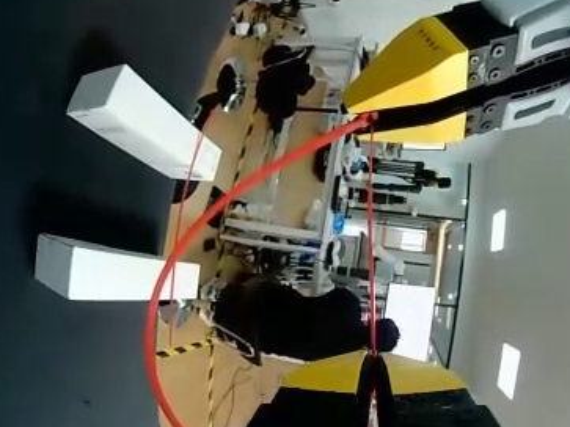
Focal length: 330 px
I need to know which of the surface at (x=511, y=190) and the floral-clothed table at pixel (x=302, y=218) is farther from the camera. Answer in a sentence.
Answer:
I can't spot any floral-clothed table.
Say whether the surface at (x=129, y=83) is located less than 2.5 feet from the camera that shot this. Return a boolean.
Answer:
True
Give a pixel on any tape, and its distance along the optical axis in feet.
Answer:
(x=187, y=349), 6 feet
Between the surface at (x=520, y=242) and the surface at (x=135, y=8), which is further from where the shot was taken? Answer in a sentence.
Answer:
The surface at (x=520, y=242) is the farther one.
